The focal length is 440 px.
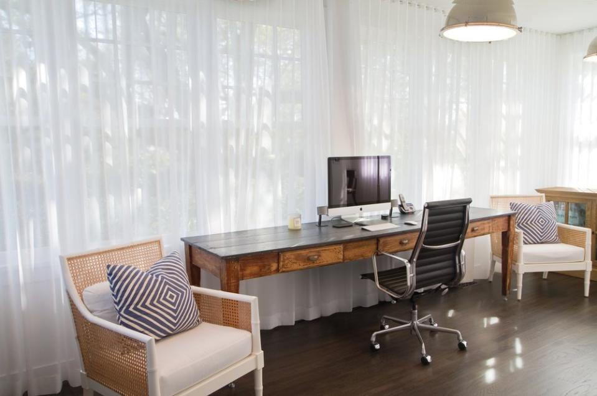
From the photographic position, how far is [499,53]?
4.48 m

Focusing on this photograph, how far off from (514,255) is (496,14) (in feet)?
7.37

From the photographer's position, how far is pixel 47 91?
244 cm

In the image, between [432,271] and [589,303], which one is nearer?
[432,271]

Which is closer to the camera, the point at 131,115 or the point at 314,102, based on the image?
the point at 131,115

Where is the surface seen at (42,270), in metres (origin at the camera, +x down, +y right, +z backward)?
(0.42, -1.48, -2.51)

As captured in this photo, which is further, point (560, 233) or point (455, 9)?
point (560, 233)

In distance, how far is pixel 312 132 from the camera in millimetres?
3369

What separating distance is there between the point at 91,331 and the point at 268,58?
6.95ft

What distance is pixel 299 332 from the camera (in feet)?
10.6

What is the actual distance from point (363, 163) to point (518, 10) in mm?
2275

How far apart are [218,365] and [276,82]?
6.61 ft

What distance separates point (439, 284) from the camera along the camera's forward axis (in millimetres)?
2854

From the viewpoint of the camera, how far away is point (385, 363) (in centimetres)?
271

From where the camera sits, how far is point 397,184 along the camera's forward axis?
3.88m

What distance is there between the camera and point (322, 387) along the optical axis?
8.05 ft

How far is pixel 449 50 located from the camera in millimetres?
4113

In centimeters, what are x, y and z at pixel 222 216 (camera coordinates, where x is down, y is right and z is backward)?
(13, -54, -307)

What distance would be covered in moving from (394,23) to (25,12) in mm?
2733

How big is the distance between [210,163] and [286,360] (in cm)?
139

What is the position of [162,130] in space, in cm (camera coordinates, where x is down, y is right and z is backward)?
(-43, -87, -279)

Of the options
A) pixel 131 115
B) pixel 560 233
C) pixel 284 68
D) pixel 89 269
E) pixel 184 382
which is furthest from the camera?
pixel 560 233

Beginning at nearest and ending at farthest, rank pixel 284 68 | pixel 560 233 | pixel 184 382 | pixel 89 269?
pixel 184 382
pixel 89 269
pixel 284 68
pixel 560 233
